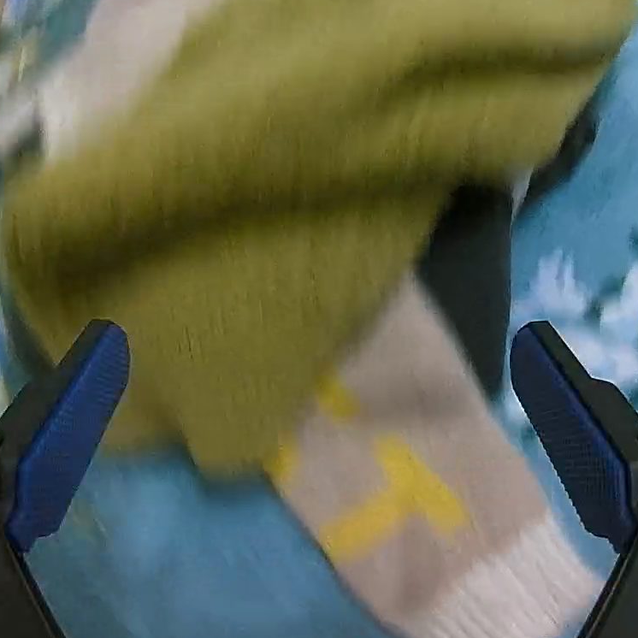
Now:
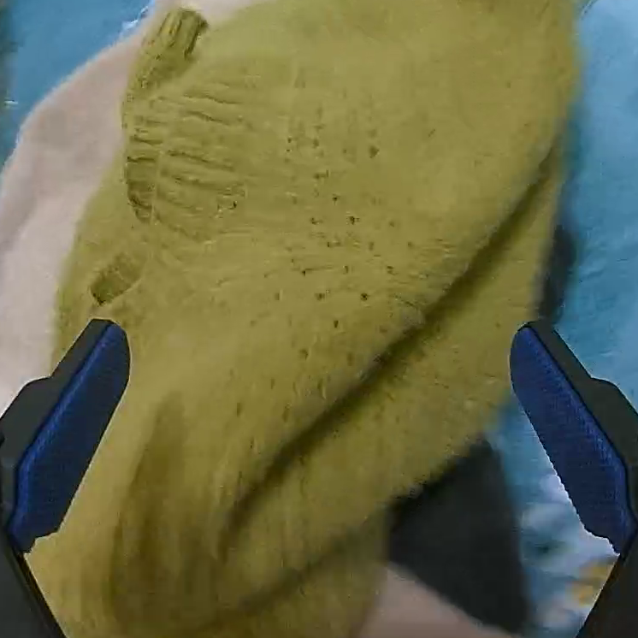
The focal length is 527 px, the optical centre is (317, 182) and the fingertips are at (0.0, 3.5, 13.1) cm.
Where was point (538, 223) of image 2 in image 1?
[572, 94]
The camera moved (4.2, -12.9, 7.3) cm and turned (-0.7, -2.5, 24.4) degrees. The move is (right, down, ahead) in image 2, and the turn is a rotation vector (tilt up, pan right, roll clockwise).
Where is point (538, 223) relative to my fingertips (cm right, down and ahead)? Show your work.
In image 1: (572, 94)
Lens distortion: too large to triangulate
Depth ≈ 17.6 cm
Right of the camera ≈ 7.9 cm
Down from the camera ≈ 1.5 cm
Offset = (right, down, depth) − fingertips = (7.9, 1.5, 17.6) − (0.0, 3.5, 13.1) = (7.9, -2.0, 4.5) cm
Would the fingertips close on that exact spot? no
